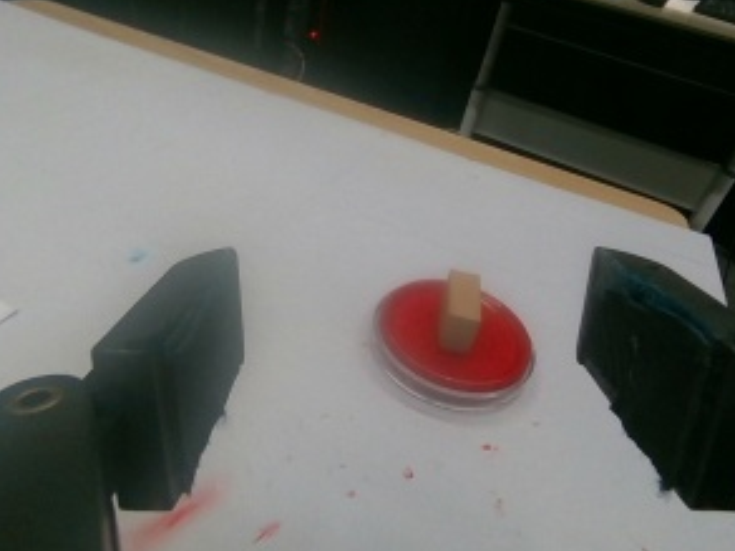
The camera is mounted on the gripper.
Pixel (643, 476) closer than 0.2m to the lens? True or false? false
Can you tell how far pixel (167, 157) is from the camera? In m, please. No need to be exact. The depth is 0.38m.
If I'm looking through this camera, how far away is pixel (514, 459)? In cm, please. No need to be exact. I'd estimate 23cm.
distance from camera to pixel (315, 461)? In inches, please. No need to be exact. It's 8in away.
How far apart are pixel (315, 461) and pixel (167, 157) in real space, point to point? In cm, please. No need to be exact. ~26cm
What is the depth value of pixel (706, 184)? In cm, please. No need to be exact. Roughly 154cm from the viewpoint.
